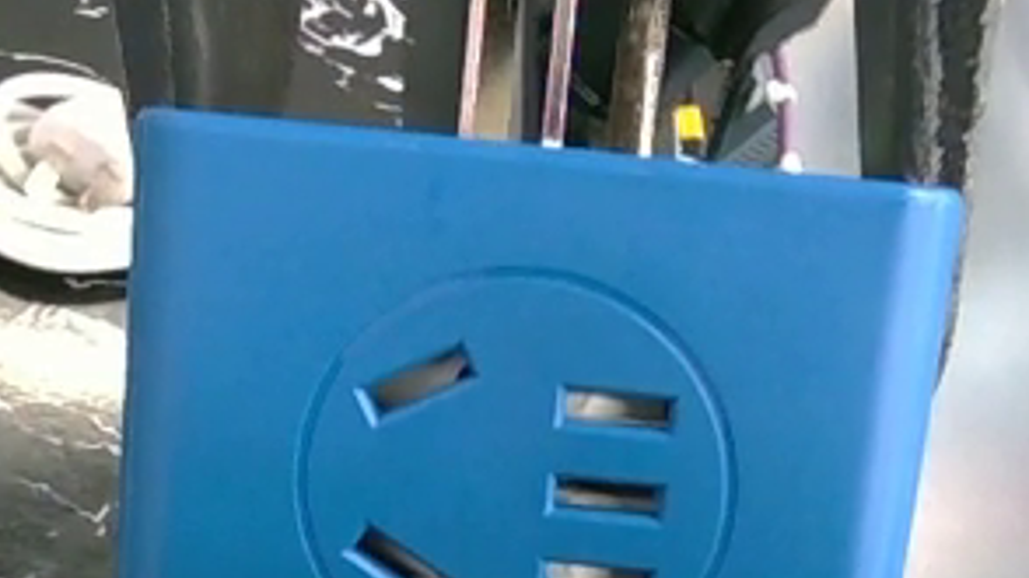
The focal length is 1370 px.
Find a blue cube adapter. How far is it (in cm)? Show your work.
Location: (523, 446)
Endpoints: (124, 488), (900, 569)
Size in the image = √((900 − 124)² + (569 − 488)²) = 780 px
Physical size ≈ 5.8 cm
Depth = focal length × physical size ÷ size in the image = 1370 × 5.8 ÷ 780 = 10.2 cm
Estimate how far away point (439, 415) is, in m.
0.098
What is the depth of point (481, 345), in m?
0.097
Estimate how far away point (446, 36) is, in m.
0.547
